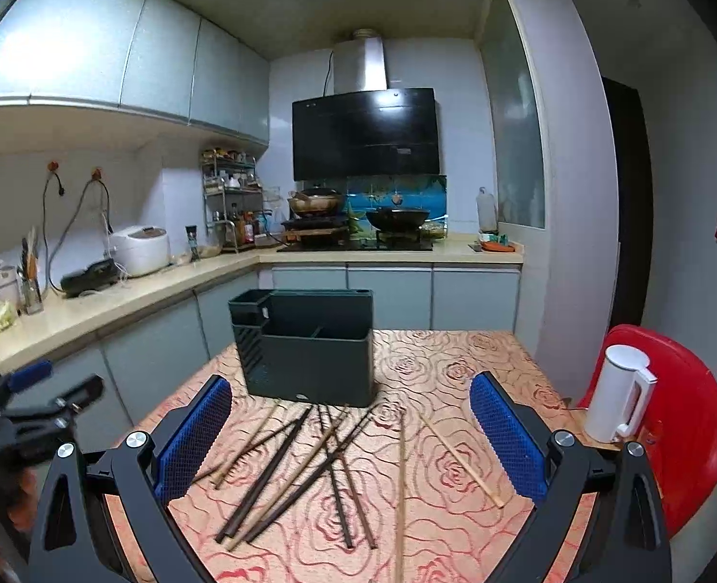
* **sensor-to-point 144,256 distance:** 0.98 meters
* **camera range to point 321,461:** 0.31 meters
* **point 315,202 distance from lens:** 1.41 meters
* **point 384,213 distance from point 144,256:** 1.06 meters
